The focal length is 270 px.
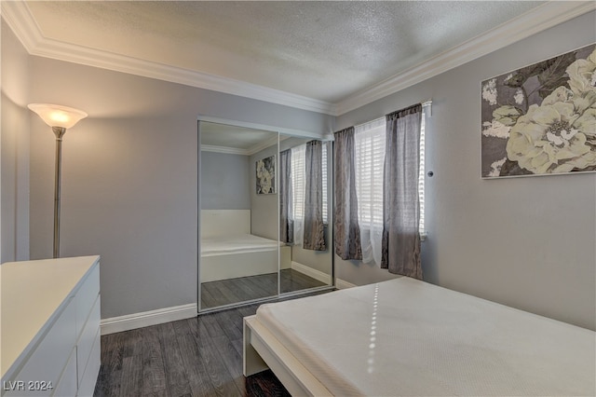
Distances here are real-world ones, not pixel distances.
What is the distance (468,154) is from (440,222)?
0.65 metres

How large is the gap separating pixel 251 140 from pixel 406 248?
7.00 feet

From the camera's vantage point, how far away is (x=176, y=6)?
6.07 ft

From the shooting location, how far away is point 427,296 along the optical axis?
214cm

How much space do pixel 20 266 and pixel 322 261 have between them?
121 inches

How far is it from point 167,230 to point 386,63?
271 cm

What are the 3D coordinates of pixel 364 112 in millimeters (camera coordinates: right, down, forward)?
(827, -1070, 3371)

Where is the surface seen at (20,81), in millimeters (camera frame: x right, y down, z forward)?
(-2101, -883, 2051)

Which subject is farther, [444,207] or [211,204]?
[211,204]

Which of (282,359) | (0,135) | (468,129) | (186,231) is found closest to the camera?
(282,359)

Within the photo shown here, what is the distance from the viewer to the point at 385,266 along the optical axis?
115 inches

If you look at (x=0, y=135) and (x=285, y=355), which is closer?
(x=285, y=355)

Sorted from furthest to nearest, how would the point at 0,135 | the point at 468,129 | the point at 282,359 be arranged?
the point at 468,129, the point at 0,135, the point at 282,359

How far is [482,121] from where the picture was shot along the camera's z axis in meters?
2.19

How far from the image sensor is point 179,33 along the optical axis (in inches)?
84.4

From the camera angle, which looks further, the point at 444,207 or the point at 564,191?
the point at 444,207

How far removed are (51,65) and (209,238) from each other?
2042 millimetres

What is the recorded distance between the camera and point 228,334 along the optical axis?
250 centimetres

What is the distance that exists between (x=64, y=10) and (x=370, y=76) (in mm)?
2612

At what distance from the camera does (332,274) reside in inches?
151

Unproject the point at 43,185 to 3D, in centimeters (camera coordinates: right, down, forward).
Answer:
(-212, -10, 226)

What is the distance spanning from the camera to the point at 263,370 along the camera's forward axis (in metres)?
1.96

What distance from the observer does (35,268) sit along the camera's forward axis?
5.08ft
